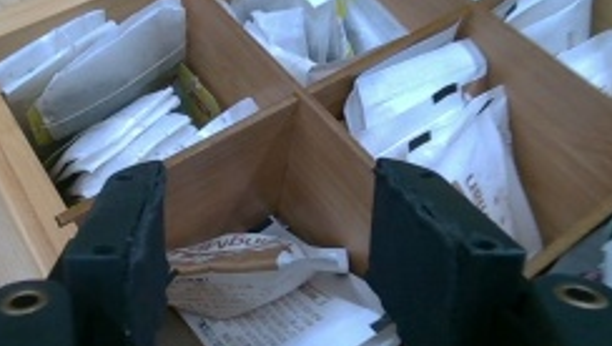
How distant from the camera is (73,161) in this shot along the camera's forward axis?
155 mm

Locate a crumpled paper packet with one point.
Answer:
(247,277)

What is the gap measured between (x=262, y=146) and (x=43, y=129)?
74mm

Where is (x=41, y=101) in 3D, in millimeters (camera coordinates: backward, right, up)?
(-155, -80, 22)

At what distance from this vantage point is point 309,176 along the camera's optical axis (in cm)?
16.3

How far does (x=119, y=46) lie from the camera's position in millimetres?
163

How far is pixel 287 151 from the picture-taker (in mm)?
165

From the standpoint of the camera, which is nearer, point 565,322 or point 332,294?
point 565,322

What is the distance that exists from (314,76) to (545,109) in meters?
0.072

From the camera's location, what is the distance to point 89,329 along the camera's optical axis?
67 millimetres

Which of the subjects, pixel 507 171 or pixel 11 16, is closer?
pixel 11 16

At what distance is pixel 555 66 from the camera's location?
170 millimetres

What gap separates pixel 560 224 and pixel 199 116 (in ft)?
0.412

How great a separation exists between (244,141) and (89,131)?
2.18 inches

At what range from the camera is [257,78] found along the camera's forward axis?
0.163 m

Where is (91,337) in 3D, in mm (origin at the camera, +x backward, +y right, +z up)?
(-68, -28, -21)

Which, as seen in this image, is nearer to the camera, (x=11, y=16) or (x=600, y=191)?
(x=11, y=16)

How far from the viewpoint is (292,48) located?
183mm
